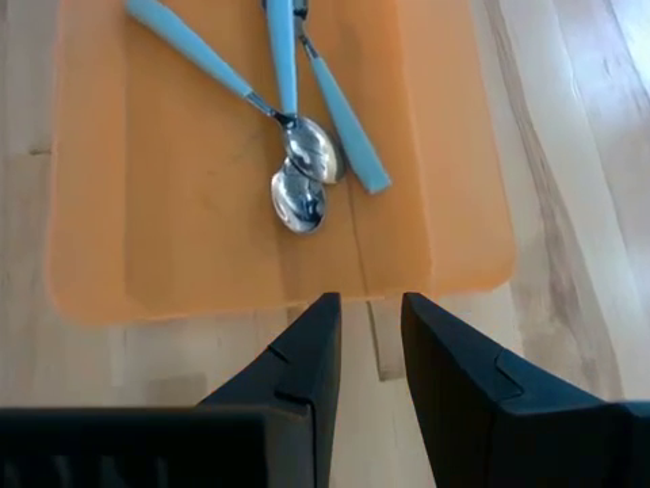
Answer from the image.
Q1. Does the spot at (256, 302) fall at a range of less than 21 inches from the camera?
(A) No (B) Yes
A1. (B)

Q2. For this image, determine the depth of the spot at (371, 152).
(A) 15.2 inches (B) 35.3 inches (C) 10.0 inches (D) 23.2 inches
A2. (C)

Q3. Tell me the distance from the camera to the spot at (150, 297).
(A) 8.9 inches (B) 15.1 inches
A3. (A)

Q4. State how much farther from the camera the spot at (610, 98) is than the spot at (202, 228).
(A) 4.4 inches (B) 1.5 inches (C) 7.6 inches (D) 2.6 inches
A4. (D)

Q5. depth from camera for the spot at (332, 117)
(A) 10.1 inches (B) 17.0 inches
A5. (A)

